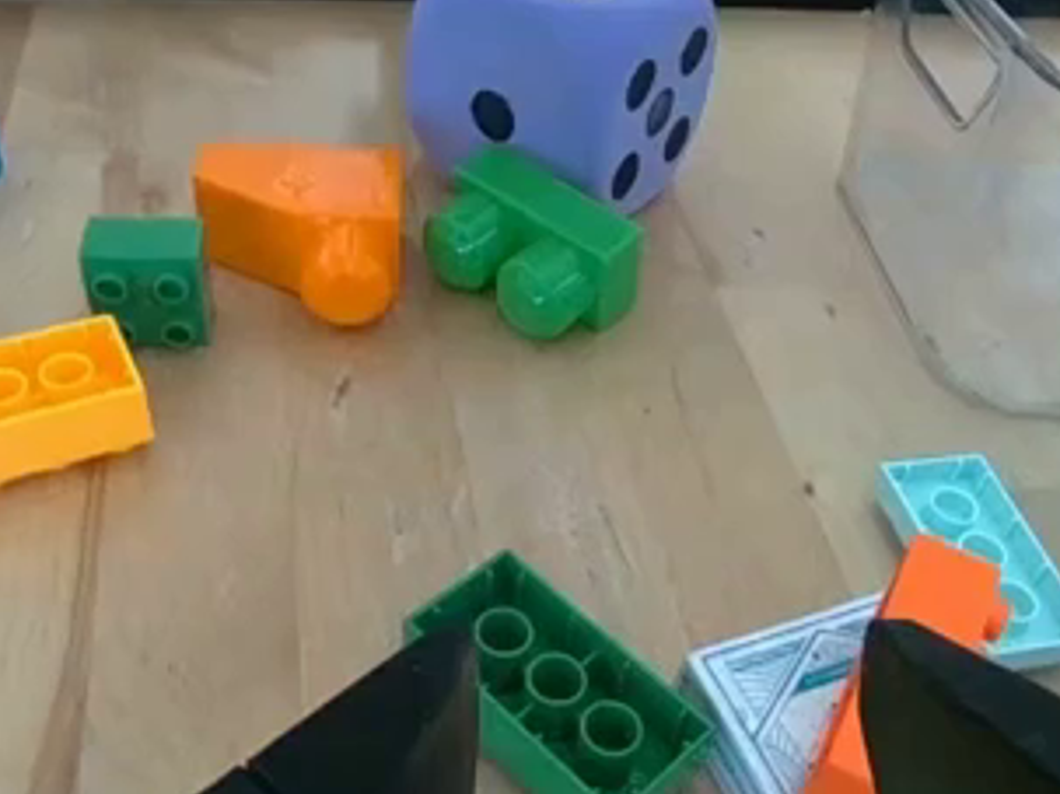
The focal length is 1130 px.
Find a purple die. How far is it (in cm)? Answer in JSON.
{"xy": [564, 12], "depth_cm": 33.5}
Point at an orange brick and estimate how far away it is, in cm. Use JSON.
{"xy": [299, 204], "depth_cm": 33.1}
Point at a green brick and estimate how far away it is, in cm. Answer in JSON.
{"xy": [603, 785], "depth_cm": 23.2}
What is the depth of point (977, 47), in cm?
30.7
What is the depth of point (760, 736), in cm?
23.9
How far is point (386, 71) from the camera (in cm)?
45.3
